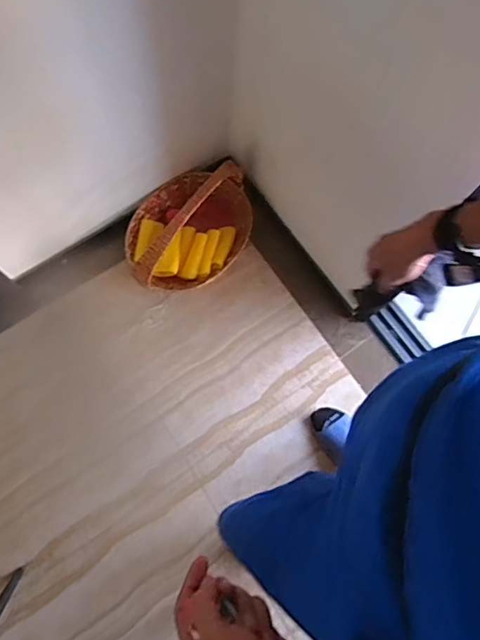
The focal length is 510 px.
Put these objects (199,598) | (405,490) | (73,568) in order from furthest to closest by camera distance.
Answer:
(73,568) → (199,598) → (405,490)

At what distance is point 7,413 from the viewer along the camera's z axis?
140.3 centimetres

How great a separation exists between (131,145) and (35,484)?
93.1cm

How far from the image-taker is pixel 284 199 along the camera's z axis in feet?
4.590

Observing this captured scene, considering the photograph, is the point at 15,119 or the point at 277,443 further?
the point at 277,443

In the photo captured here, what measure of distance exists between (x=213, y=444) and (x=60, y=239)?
705 mm

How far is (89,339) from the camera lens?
143.6 centimetres

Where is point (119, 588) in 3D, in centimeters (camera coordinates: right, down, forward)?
(-29.3, 63.2, 131.8)

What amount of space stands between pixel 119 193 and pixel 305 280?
2.002 ft

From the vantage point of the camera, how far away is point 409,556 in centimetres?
39.3

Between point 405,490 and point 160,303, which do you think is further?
point 160,303

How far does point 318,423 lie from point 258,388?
18.1 centimetres

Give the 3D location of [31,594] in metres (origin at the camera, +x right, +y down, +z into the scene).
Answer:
(-0.496, 0.640, 1.297)

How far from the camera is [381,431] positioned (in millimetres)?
495

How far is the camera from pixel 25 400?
1.407 meters

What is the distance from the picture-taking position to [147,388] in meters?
1.435

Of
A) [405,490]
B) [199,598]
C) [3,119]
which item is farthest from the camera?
[3,119]

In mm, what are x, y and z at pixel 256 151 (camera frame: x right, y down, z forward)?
(46, -485, 1401)

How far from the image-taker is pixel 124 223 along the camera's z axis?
1477 millimetres

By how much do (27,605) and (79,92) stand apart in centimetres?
119.3

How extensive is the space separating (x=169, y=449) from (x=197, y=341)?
0.293 metres

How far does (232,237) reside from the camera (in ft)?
4.800

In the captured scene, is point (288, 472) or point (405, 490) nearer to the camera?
point (405, 490)
